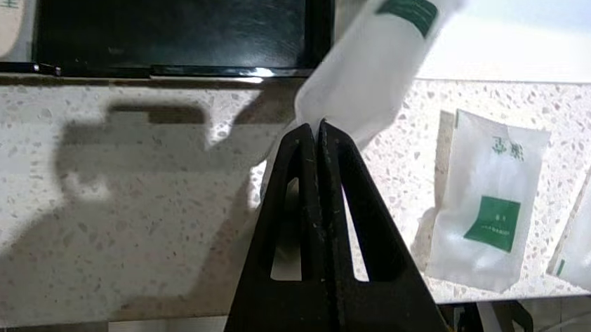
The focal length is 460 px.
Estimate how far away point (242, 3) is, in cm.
23.3
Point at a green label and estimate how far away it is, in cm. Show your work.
Pixel: (493, 226)
Edges: (487, 244), (502, 199)
Size in the image = sqrt((502 - 487)^2 + (244 - 199)^2) = 47 px
Actual size ≈ 2.6 cm
Depth = focal length * actual size / size in the image = 460 * 2.6 / 47 = 25.4 cm
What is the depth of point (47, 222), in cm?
22.7
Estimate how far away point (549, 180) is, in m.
0.27
